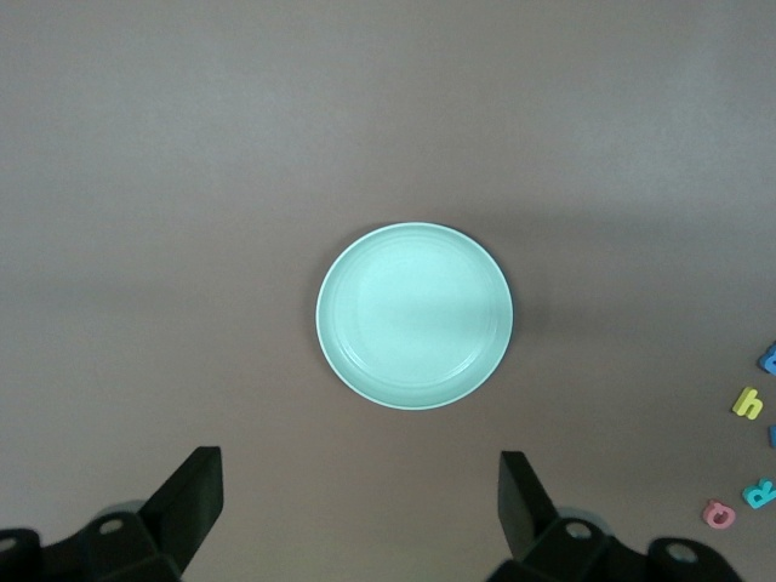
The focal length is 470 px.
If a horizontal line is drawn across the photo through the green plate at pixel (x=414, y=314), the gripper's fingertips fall below it.
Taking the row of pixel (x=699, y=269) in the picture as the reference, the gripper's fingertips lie below it.
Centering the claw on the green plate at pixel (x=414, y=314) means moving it 3 cm right and 1 cm up.
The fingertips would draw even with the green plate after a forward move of 34 cm.
